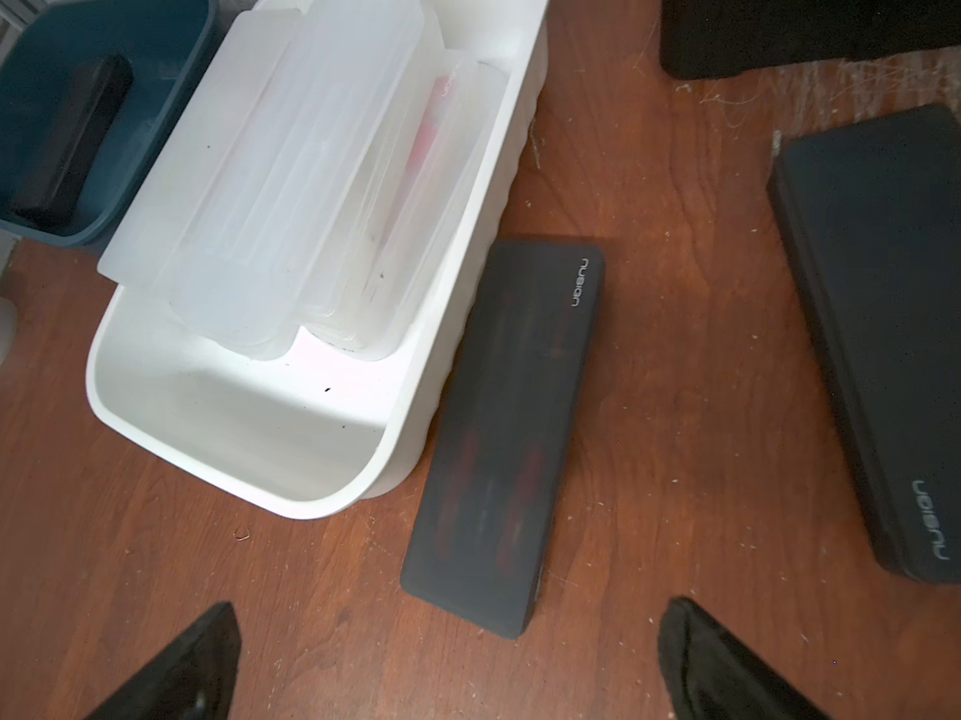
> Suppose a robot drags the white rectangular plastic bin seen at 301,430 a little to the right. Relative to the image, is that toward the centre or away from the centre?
toward the centre
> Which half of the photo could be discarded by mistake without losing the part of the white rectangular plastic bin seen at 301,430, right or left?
right
